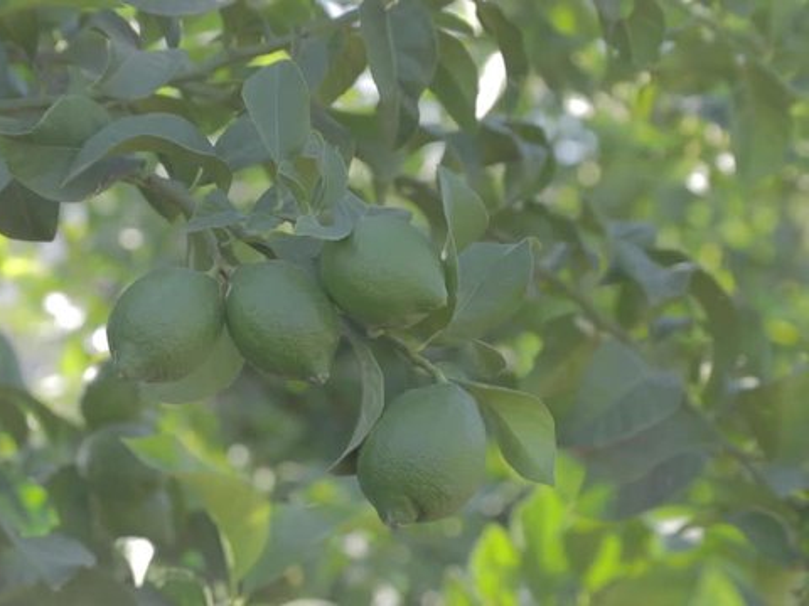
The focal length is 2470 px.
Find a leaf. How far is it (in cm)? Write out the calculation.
Position in the image: (150, 142)
Edges: (83, 145), (213, 147)
Apparent size = sqrt((213 - 83)^2 + (147 - 145)^2) = 130 px
Physical size: about 6.1 cm
Distance = focal length * physical size / apparent size = 2470 * 6.1 / 130 = 115.9 cm
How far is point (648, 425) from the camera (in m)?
1.493
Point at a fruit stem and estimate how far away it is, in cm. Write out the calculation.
Position in the image: (418, 359)
Edges: (383, 335), (447, 382)
Apparent size = sqrt((447 - 383)^2 + (382 - 335)^2) = 79 px
Physical size: about 3.8 cm
Distance = focal length * physical size / apparent size = 2470 * 3.8 / 79 = 118.8 cm
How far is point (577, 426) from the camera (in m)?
1.494
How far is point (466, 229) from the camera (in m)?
1.192
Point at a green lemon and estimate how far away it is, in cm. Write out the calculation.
Position in the image: (423, 455)
Edges: (383, 520), (464, 391)
Apparent size = sqrt((464 - 383)^2 + (520 - 391)^2) = 152 px
Physical size: about 7.0 cm
Distance = focal length * physical size / apparent size = 2470 * 7.0 / 152 = 113.8 cm
